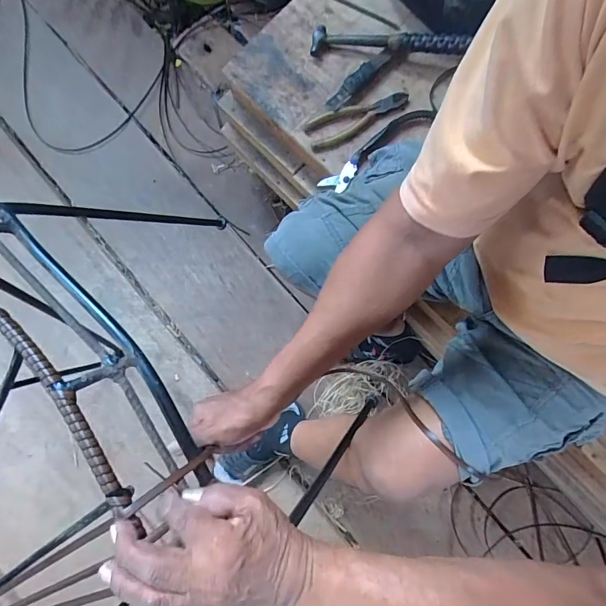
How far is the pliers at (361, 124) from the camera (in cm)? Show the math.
Edge pixels: (311, 142), (409, 99)
Real span across the line of sight: about 17.2 cm
Span in the image = sqrt((409 - 311)^2 + (142 - 99)^2) = 107 px
Focal length: about 380 px
Distance = focal length * real span / span in the image = 380 * 17.2 / 107 = 61.1 cm
